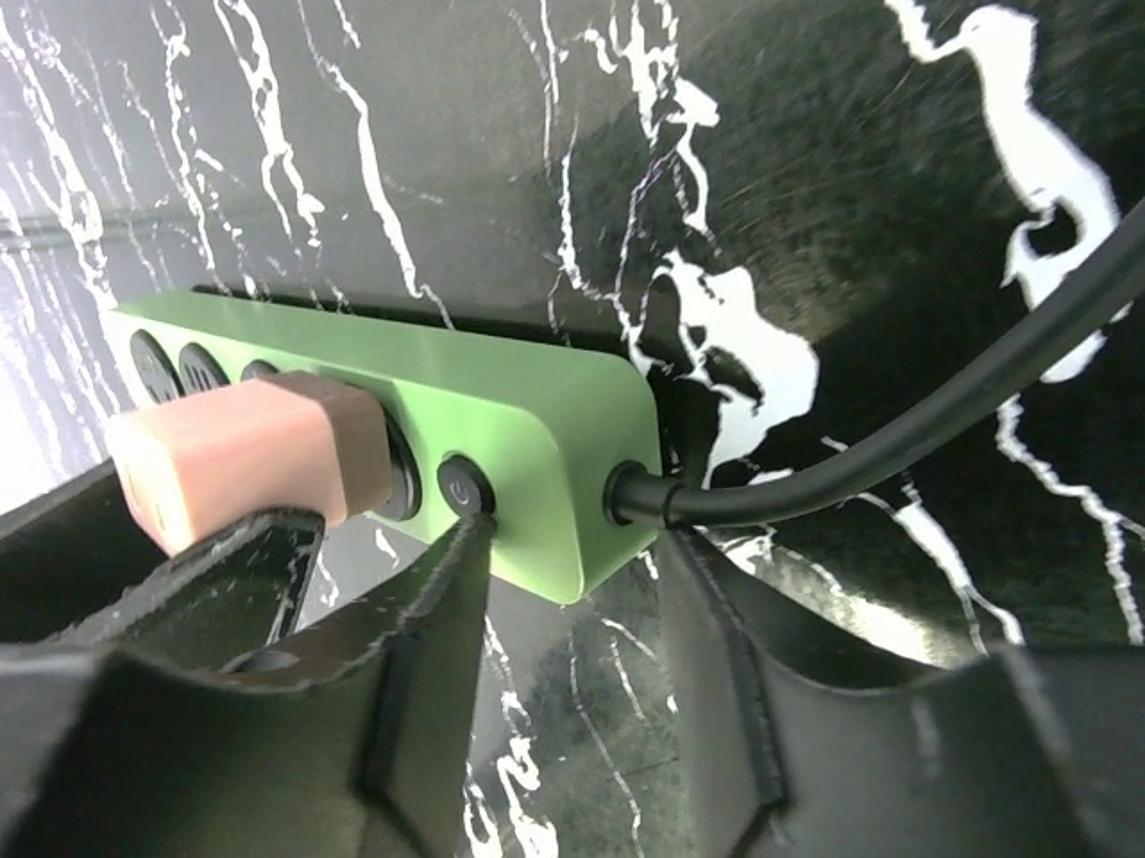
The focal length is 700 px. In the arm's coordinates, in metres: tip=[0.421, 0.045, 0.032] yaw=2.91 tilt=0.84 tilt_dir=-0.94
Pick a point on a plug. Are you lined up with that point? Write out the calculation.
Plug: pixel (244, 456)
Going straight down, the gripper lands at: (571, 527)
Offset right in the picture ~ -0.038 m
Offset up in the picture ~ 0.022 m
Picture right, in the arm's axes = (cos(yaw), sin(yaw)) = (cos(2.91), sin(2.91)) = (-0.973, 0.230)
Picture up, in the arm's axes = (-sin(yaw), cos(yaw)) = (-0.230, -0.973)
Move = offset right * picture right + offset up * picture up = -0.038 * (-0.973, 0.230) + 0.022 * (-0.230, -0.973) = (0.032, -0.030) m
New position = tip + move = (0.421, 0.045) + (0.032, -0.030) = (0.453, 0.015) m
Distance to move = sqrt(0.032**2 + (-0.030)**2) = 0.044 m
Lined up (within 0.02 m)? 0.044 >= 0.02, so no
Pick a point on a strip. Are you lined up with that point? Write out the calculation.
Strip: pixel (537, 447)
Going straight down, the gripper lands at: (571, 527)
Offset right in the picture ~ 0.006 m, after correcting for the viewing angle (in raw pixels, the point is left of the landing spot)
Offset up in the picture ~ 0.024 m
Picture right, in the arm's axes = (cos(yaw), sin(yaw)) = (cos(2.91), sin(2.91)) = (-0.973, 0.230)
Picture up, in the arm's axes = (-sin(yaw), cos(yaw)) = (-0.230, -0.973)
Move = offset right * picture right + offset up * picture up = 0.006 * (-0.973, 0.230) + 0.024 * (-0.230, -0.973) = (-0.011, -0.022) m
New position = tip + move = (0.421, 0.045) + (-0.011, -0.022) = (0.410, 0.023) m
Distance to move = sqrt((-0.011)**2 + (-0.022)**2) = 0.025 m
Lined up (within 0.02 m)? 0.025 >= 0.02, so no
